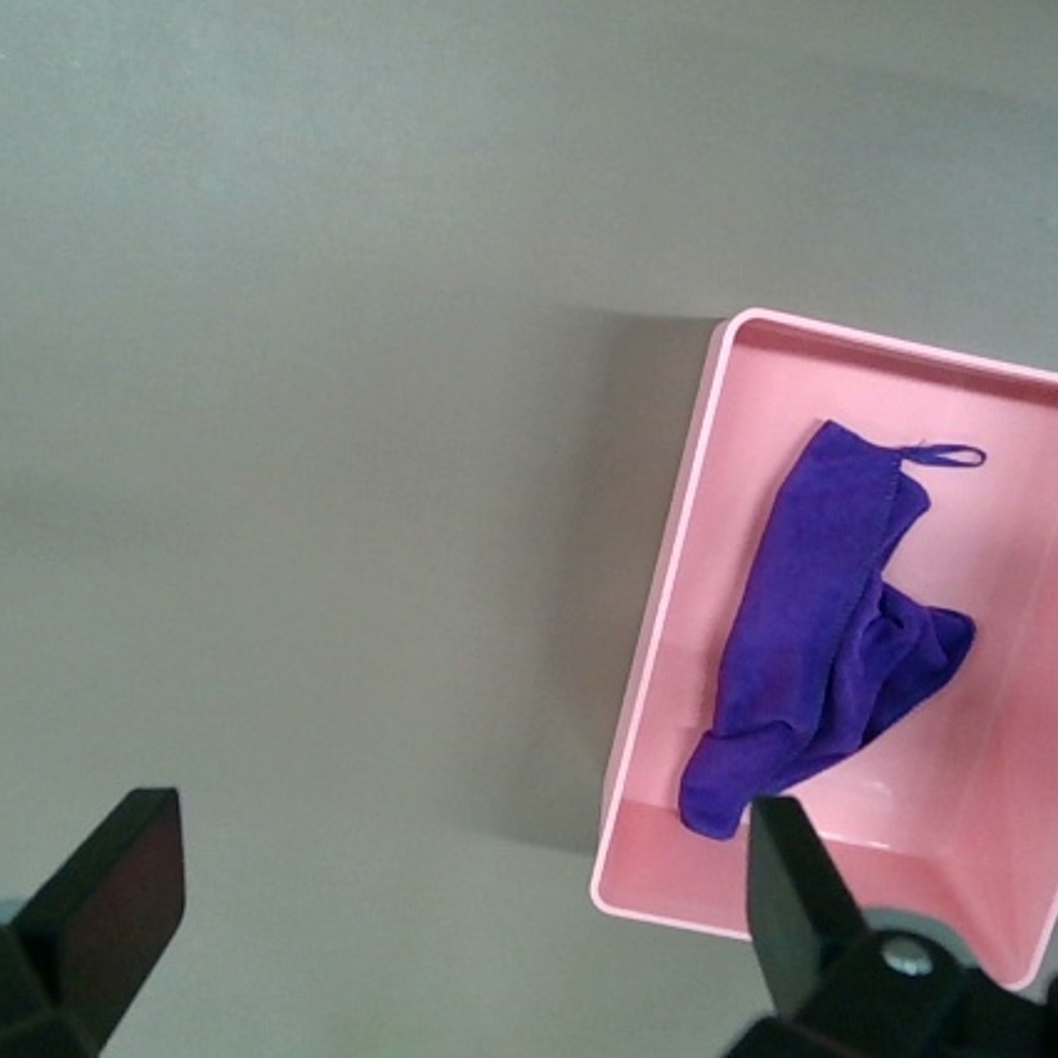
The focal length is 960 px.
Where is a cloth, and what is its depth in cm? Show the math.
Position in the image: (835, 654)
Edge pixels: (740, 608), (950, 677)
Apparent size = √((950 − 740)² + (677 − 608)²) = 221 px
Actual size ≈ 12.5 cm
Distance = focal length × actual size ÷ apparent size = 960 × 12.5 ÷ 221 = 54.3 cm
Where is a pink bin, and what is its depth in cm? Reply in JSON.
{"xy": [957, 823], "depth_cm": 58.9}
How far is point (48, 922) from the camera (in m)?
0.11
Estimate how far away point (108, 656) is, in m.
0.59
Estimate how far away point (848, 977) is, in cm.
10.2
